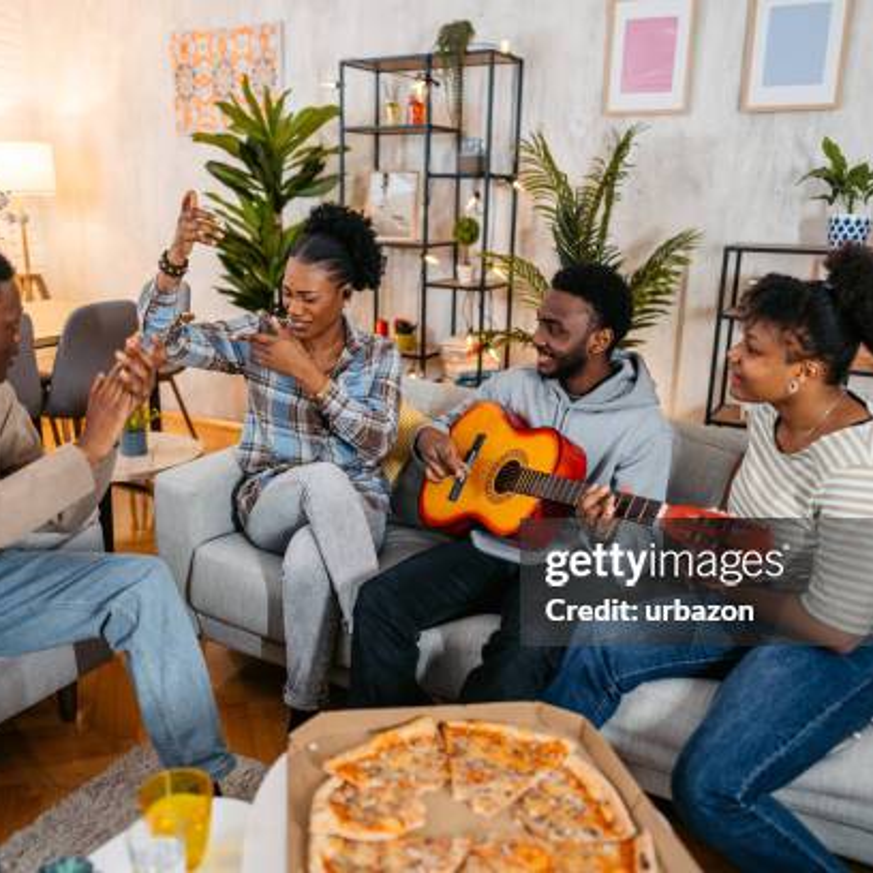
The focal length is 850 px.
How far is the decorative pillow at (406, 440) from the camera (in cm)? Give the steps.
Edge pixels: (417, 408), (384, 475)
Real span ≈ 19.5 cm
Span in the image = √((417 - 384)² + (475 - 408)²) = 75 px
Distance = focal length × real span / span in the image = 850 × 19.5 / 75 = 221.0 cm
